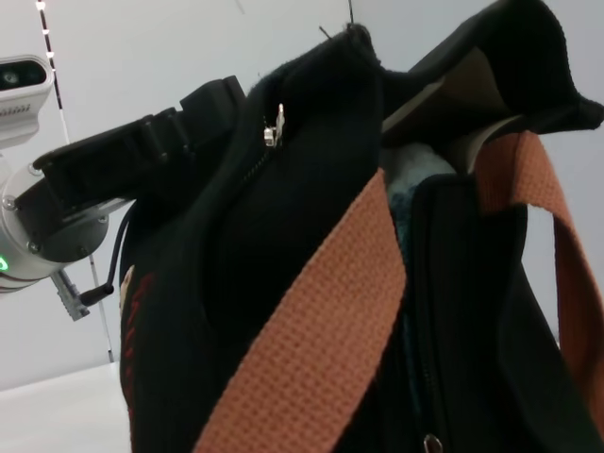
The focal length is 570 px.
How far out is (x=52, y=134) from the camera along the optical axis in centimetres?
66.3

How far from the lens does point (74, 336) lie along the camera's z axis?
2.267 feet

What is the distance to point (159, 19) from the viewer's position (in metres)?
0.70

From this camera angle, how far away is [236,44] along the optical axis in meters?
0.73

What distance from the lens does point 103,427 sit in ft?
1.77

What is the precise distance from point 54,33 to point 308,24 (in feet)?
1.03

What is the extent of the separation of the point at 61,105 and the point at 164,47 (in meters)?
0.14

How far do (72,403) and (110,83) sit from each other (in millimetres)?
364

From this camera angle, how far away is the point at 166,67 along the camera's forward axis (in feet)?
2.31

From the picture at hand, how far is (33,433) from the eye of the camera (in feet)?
1.79

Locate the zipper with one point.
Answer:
(275, 127)

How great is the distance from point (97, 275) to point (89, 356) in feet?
0.33

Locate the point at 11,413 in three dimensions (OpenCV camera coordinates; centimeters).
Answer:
(-30.6, 19.2, 59.4)

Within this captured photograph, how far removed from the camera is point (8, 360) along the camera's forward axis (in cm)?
66.5

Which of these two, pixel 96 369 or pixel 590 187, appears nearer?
pixel 590 187

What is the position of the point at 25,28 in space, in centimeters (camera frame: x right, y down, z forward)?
(-31.6, -22.2, 64.3)

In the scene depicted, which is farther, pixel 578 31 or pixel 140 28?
pixel 140 28
